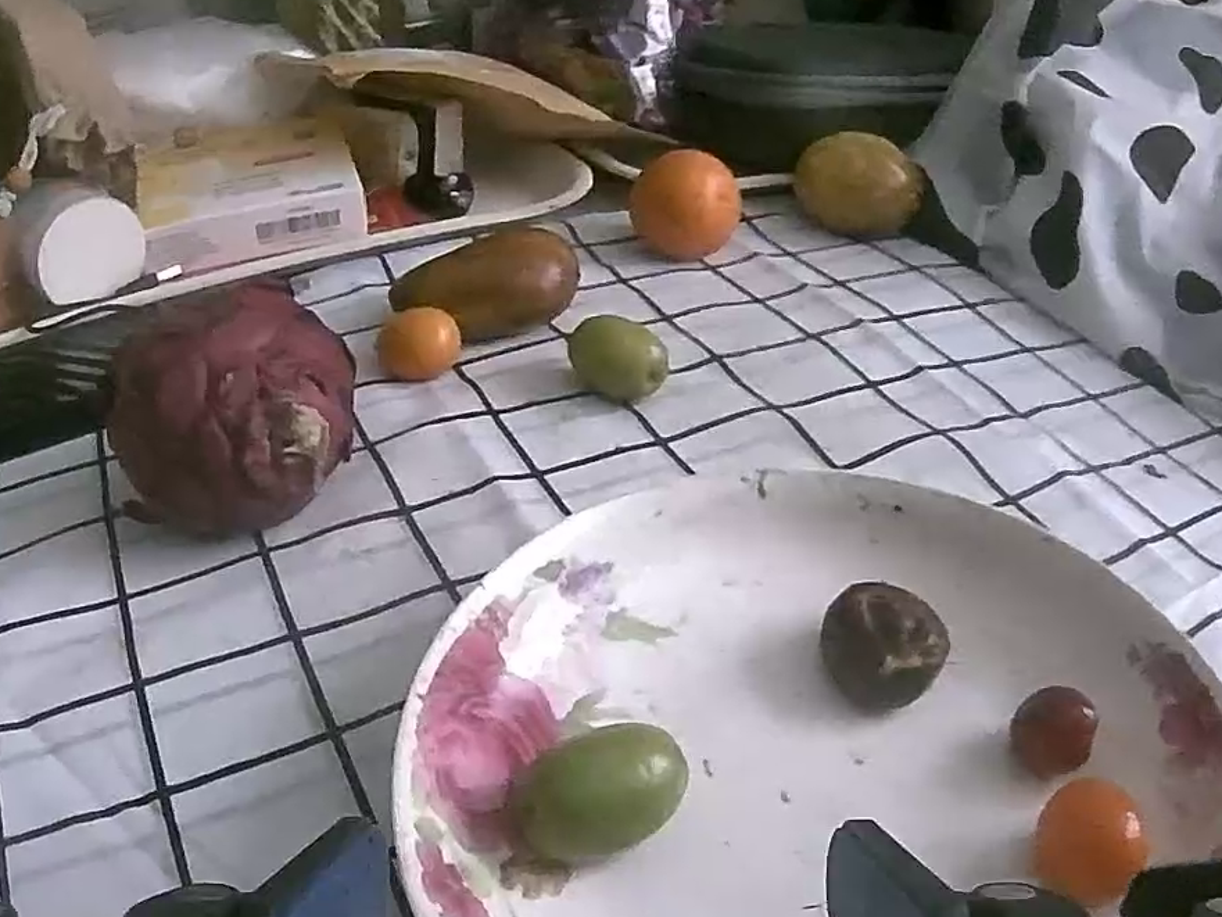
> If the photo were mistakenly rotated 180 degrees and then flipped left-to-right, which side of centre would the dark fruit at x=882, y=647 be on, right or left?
right
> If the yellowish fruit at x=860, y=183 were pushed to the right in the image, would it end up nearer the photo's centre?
no
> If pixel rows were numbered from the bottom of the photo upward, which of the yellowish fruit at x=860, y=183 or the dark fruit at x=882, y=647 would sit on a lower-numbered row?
the dark fruit
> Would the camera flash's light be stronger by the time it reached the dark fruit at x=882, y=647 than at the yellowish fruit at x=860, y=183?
yes
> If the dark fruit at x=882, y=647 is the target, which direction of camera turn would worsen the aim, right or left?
left
